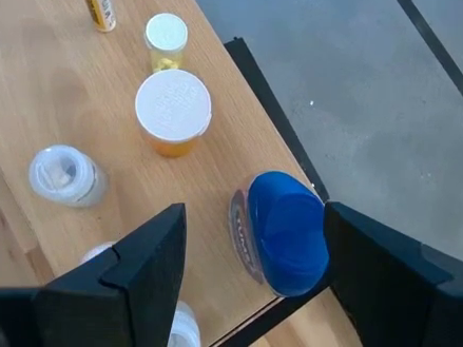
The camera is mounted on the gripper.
The estimated distance from the round white cap at x=173, y=103 to the white bottle at x=68, y=179 is 7.4 cm.
The round white cap at x=173, y=103 is approximately 4.4 cm in width.
The white bottle at x=68, y=179 sits 19.3 cm from the camera.
